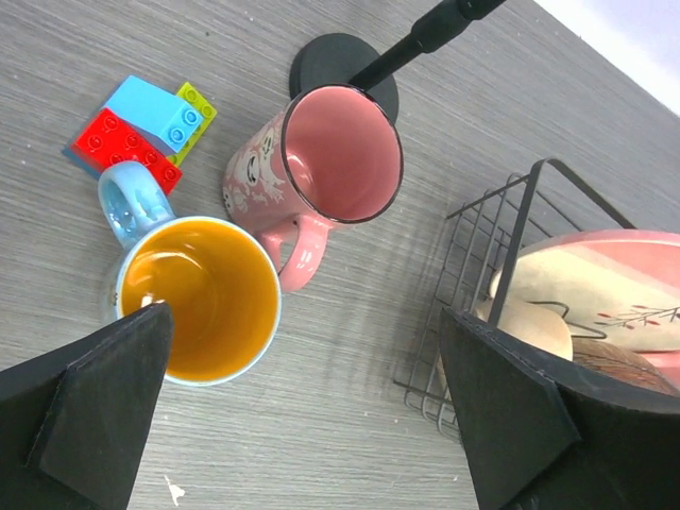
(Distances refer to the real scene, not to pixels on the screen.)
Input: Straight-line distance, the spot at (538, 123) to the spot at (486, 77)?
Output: They're about 9.6 cm apart.
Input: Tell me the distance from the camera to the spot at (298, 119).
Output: It's 30.1 cm away.
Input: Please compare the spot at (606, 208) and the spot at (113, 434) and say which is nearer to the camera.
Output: Looks like the spot at (113, 434).
